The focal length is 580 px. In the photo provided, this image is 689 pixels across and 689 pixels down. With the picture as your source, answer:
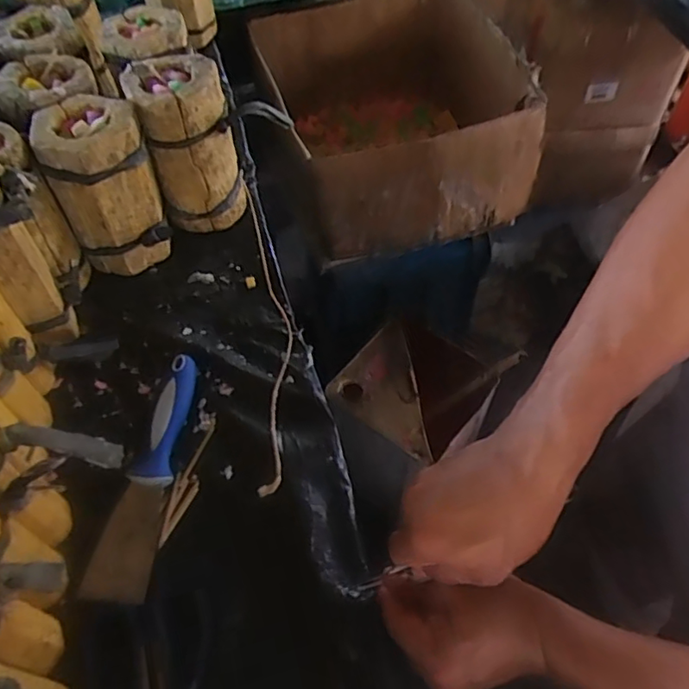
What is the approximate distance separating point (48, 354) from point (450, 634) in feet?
1.31

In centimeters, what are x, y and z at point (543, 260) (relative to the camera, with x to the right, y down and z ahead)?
(58.2, -24.6, 168.4)

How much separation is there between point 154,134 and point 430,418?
718 millimetres

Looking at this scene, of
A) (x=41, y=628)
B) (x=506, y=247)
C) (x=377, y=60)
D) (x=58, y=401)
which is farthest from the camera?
(x=506, y=247)

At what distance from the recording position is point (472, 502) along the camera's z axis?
14.09 inches

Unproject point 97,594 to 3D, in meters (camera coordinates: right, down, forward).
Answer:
(-0.181, 0.183, 0.423)

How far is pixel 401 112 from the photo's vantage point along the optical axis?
1090mm

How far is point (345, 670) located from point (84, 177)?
1.484ft

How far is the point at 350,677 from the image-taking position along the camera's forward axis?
0.40 meters

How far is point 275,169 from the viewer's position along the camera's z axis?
5.040ft

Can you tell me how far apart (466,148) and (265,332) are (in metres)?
0.43

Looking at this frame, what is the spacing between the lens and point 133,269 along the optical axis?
23.93 inches

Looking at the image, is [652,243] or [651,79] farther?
[651,79]

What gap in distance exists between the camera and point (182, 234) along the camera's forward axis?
2.113ft

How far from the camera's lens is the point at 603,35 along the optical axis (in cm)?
135.1

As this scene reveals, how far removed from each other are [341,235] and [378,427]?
0.33 metres

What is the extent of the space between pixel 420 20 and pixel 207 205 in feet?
2.04

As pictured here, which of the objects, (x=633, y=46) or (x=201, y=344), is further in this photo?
(x=633, y=46)

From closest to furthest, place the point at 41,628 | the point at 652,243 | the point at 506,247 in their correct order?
the point at 652,243, the point at 41,628, the point at 506,247

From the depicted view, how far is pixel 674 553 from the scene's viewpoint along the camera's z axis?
2.318ft

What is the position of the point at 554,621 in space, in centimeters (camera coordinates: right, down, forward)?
(13.5, 17.7, 37.0)

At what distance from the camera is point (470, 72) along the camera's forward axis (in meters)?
1.03

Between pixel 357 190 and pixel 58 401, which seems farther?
pixel 357 190
